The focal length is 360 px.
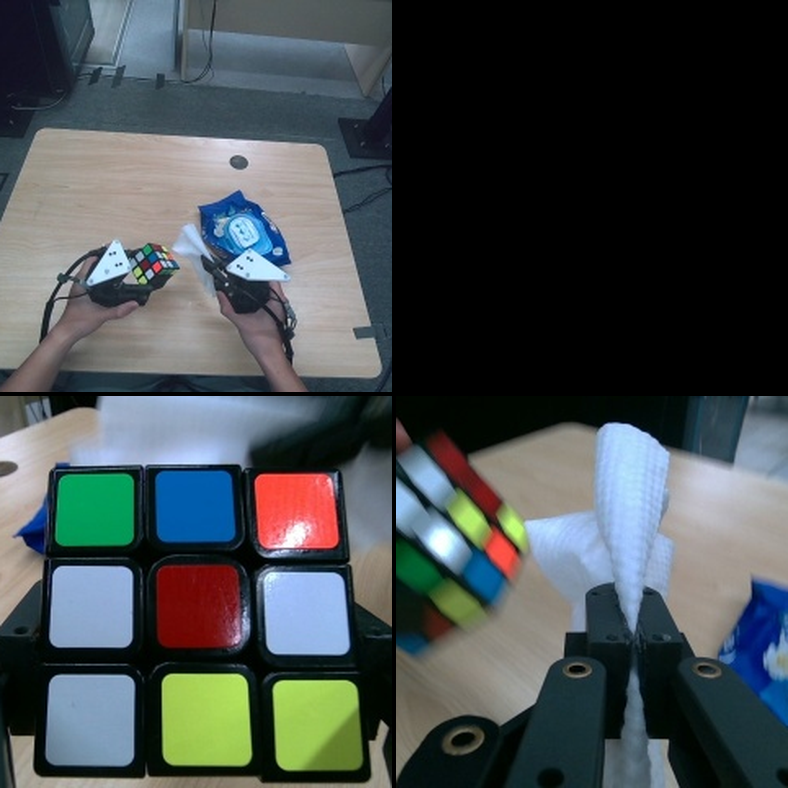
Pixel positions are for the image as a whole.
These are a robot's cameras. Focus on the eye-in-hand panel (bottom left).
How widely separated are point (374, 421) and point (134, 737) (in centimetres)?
13.6

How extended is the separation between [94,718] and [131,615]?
0.069 feet

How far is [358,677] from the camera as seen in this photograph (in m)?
0.073

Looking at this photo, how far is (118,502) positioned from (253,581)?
1.30 inches

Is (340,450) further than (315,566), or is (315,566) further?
(340,450)

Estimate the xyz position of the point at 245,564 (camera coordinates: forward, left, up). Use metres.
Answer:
(0.080, -0.011, 0.006)

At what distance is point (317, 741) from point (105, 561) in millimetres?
53

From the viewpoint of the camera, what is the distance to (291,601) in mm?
75

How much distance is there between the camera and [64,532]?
0.237 feet

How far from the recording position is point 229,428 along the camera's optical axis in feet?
0.488

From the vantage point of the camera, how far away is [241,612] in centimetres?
7.3

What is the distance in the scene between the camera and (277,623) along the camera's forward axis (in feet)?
0.242

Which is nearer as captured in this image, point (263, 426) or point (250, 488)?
point (250, 488)

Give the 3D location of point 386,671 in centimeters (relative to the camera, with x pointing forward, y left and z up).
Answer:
(8.1, -4.0, -1.7)

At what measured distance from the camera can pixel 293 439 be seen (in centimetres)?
14.5

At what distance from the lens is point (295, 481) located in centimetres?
8.0

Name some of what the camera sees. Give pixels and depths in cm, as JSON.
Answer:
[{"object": "cube", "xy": [200, 617], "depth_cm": 7.2}]
